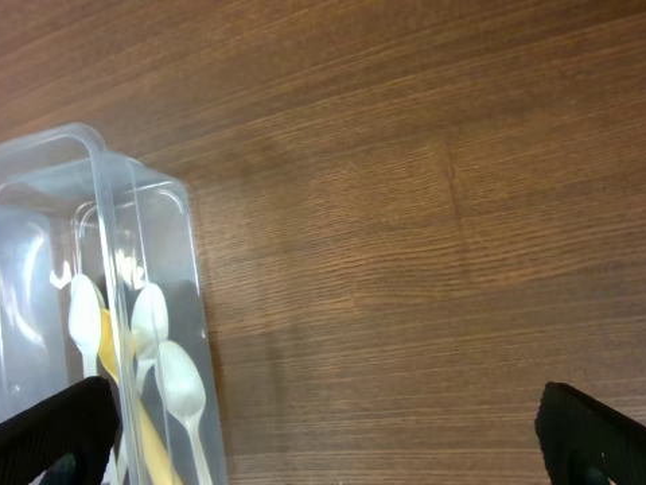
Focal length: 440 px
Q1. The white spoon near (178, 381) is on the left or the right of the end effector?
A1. left

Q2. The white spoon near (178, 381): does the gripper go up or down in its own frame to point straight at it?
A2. down

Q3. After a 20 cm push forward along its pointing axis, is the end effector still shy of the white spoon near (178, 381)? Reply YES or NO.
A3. NO

